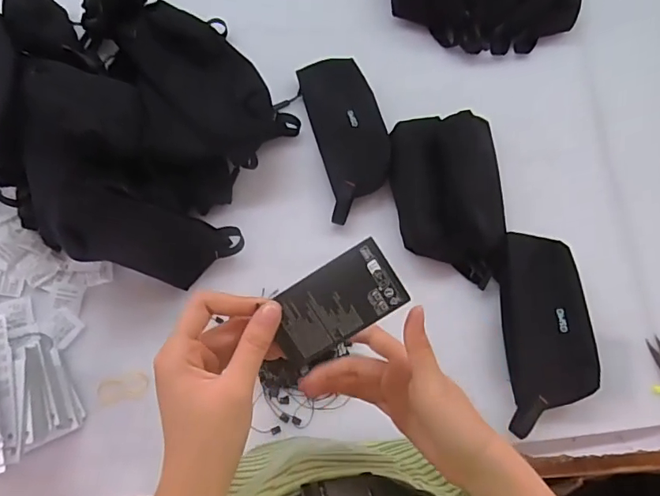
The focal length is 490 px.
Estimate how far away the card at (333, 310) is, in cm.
31.8
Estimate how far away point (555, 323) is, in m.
0.528
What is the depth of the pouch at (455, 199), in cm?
59.9
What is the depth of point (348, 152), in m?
0.614
